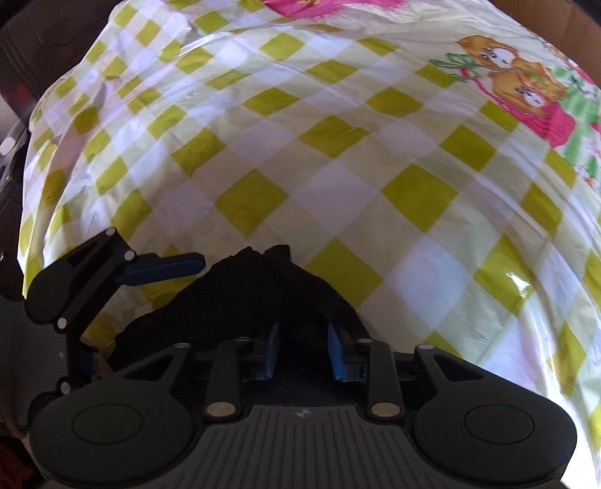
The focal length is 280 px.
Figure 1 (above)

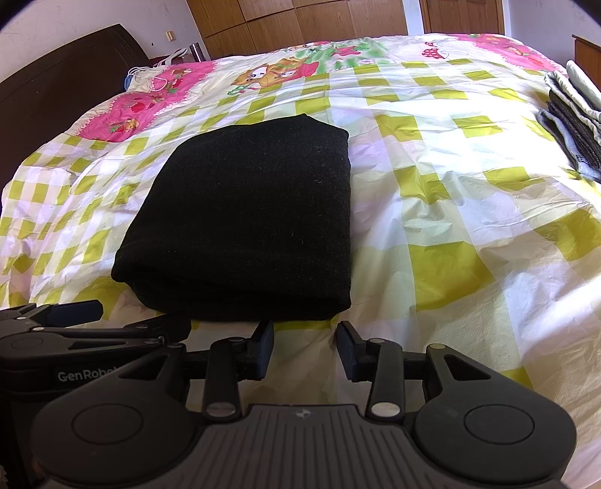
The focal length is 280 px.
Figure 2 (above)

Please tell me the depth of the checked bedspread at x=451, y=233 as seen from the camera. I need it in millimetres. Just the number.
191
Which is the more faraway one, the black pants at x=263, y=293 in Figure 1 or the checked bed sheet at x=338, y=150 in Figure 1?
checked bed sheet
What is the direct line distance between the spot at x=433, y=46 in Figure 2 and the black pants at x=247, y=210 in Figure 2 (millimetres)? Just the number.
807
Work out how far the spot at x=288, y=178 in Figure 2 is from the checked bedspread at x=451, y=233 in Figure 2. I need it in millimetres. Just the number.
137
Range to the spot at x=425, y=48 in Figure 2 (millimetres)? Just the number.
556
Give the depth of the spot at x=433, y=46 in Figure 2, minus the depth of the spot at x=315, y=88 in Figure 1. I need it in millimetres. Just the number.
247
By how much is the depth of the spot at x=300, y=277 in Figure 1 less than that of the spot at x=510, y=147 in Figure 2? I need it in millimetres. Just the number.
91
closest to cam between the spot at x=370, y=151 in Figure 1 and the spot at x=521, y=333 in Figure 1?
spot at x=521, y=333 in Figure 1
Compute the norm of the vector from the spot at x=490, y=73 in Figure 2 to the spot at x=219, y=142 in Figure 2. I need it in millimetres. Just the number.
540
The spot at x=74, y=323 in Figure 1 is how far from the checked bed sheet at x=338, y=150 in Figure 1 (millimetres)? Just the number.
264
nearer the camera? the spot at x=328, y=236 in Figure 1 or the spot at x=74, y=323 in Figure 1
spot at x=74, y=323 in Figure 1
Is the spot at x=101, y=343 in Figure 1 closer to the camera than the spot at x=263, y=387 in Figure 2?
Nope
